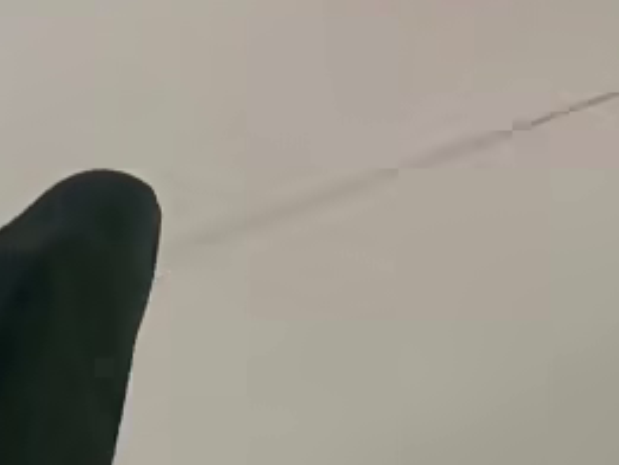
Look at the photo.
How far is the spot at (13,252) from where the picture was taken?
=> approximately 77 millimeters
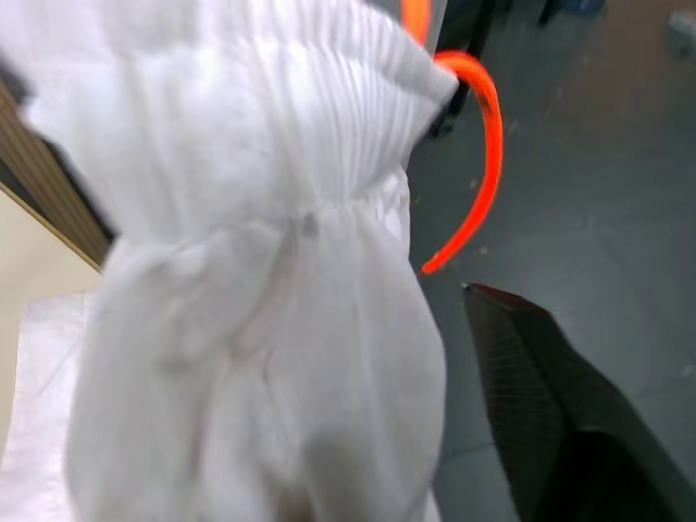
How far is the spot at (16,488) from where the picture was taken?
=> approximately 195 millimeters
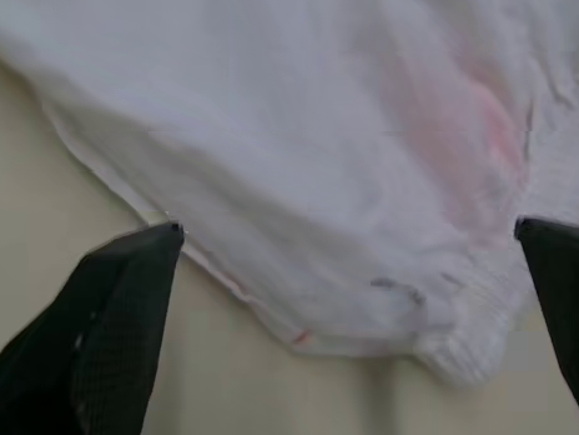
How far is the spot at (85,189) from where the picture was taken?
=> approximately 149 millimeters
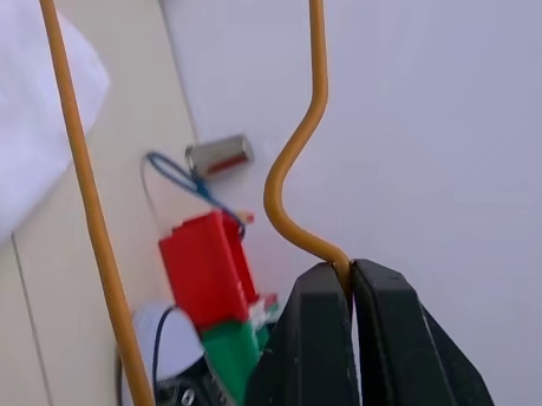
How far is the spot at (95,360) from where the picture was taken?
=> approximately 343 millimeters
